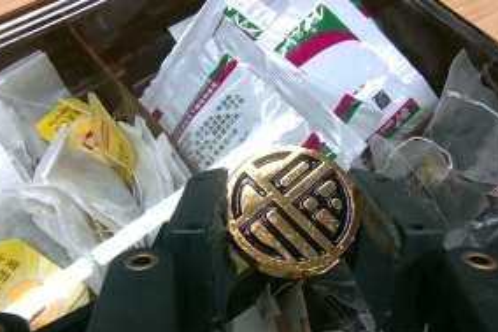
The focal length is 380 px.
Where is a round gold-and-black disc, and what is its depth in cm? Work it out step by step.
Location: (293, 222)
Endpoints: (281, 148), (302, 276)
Apparent span = √((302 − 281)² + (276 − 148)²) = 130 px
Physical span ≈ 3.4 cm
Depth = focal length × physical span / apparent span = 380 × 3.4 / 130 = 9.9 cm
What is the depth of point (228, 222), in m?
0.094
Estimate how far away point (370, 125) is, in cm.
14.4
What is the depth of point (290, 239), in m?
0.092
